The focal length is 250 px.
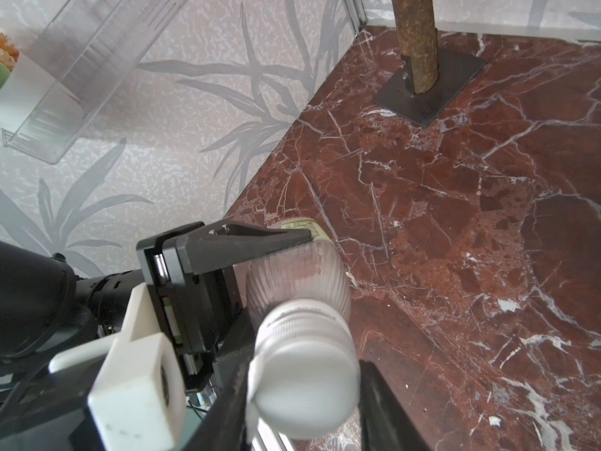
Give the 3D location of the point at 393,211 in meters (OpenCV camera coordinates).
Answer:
(0.157, -0.022, 0.425)

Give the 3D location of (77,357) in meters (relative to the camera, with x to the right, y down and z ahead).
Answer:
(-0.091, 0.050, 0.104)

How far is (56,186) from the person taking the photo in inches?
19.56

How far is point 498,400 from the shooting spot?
0.282m

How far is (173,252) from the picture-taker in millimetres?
147

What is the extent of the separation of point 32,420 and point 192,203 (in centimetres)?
63.4

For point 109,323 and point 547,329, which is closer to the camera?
point 109,323

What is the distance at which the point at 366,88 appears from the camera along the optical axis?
55.6 cm

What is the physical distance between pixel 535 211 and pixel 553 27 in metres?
0.316

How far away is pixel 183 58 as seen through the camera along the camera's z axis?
1.675ft

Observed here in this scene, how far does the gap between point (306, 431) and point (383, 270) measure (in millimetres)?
343

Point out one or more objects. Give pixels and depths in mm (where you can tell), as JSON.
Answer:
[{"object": "clear bottle", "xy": [299, 273]}, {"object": "cap", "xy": [306, 374], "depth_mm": 81}]

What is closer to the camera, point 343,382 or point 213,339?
point 343,382

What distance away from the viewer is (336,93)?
0.600m

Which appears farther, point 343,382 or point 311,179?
point 311,179

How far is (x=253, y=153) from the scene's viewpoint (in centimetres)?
70.0

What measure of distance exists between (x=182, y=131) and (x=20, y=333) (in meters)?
0.513

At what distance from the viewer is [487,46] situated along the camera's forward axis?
443mm
